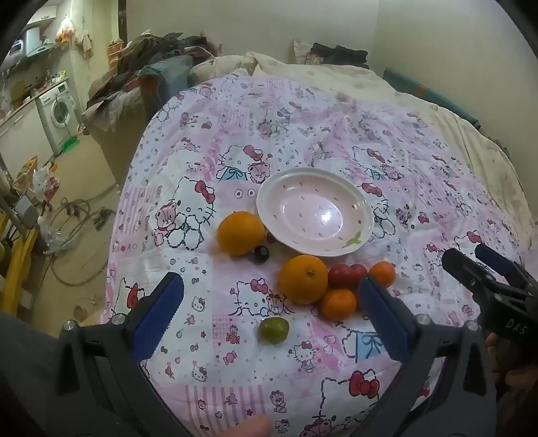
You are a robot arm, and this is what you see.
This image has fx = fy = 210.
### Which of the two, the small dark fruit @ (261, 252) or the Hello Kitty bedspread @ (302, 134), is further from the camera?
Hello Kitty bedspread

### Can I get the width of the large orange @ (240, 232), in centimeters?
6.5

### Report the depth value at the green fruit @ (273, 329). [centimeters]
19.6

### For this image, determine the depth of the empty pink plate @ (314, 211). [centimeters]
35.7

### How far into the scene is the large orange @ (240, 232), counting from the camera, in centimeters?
25.8

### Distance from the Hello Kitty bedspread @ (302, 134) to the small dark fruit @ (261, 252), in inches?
14.5

